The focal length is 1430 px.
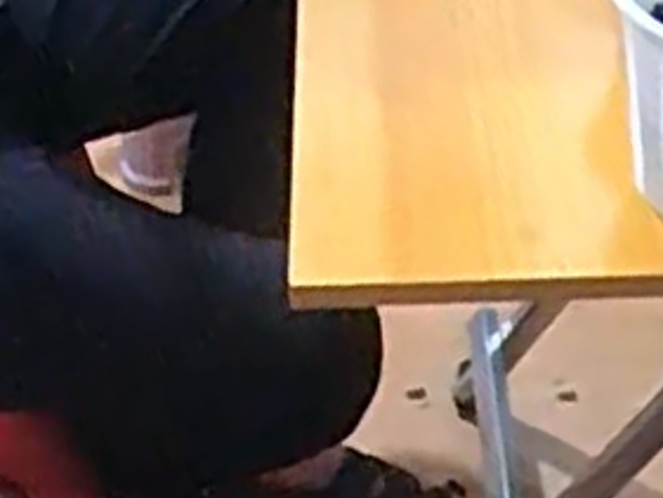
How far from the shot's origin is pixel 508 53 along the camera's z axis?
890 millimetres

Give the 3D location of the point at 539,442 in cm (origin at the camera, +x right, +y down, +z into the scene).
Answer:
(18.7, 17.4, 126.9)

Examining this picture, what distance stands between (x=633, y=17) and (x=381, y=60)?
8.41 inches

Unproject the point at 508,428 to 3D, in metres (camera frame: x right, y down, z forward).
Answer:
(0.159, 0.161, 1.267)

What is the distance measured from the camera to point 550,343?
1.30m

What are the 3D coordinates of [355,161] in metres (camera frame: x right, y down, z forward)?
(0.013, -0.049, 0.801)

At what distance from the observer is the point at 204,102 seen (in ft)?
4.06

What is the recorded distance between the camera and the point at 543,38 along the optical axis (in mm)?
915

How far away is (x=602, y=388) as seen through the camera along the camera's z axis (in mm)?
1335

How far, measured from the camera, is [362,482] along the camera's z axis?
46.76 inches

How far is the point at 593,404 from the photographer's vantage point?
1.34 metres

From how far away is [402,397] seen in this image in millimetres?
1364

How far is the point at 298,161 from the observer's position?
2.652 ft
